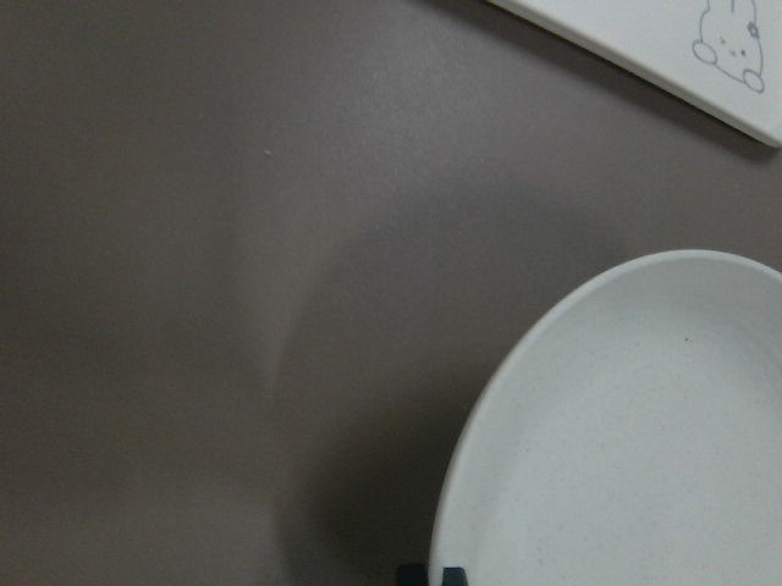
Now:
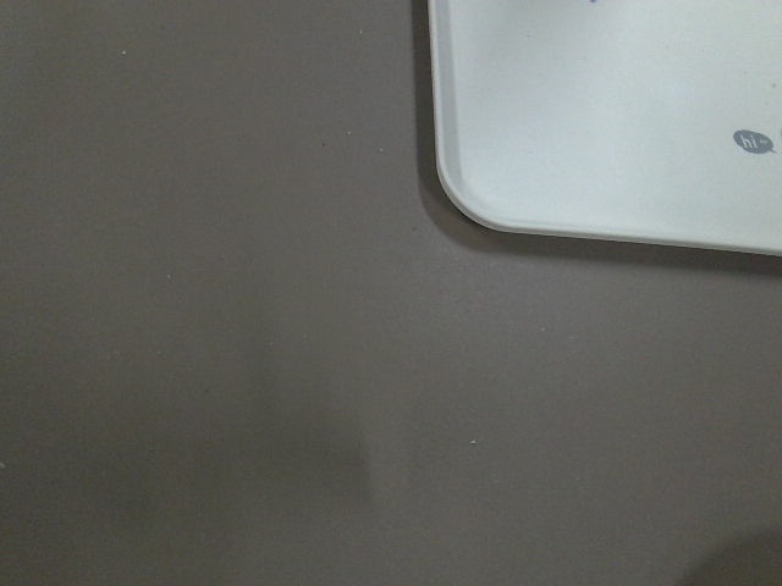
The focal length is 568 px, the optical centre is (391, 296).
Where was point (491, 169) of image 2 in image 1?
out of view
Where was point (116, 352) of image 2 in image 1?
out of view
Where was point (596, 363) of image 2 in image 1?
[436, 119]
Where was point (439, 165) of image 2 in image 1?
out of view
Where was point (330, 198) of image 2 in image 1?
out of view
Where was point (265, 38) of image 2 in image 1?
out of view
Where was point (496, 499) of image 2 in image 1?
[275, 214]
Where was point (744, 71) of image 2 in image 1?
out of view
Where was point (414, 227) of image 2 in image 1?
out of view
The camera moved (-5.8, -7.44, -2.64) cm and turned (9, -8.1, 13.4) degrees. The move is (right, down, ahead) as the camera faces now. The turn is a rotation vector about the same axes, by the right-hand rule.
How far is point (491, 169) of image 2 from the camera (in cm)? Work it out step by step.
In image 1: out of view, so can't triangulate
Depth ≈ 29.1 cm
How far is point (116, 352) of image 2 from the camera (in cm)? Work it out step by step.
In image 1: out of view, so can't triangulate
Depth ≈ 22.2 cm
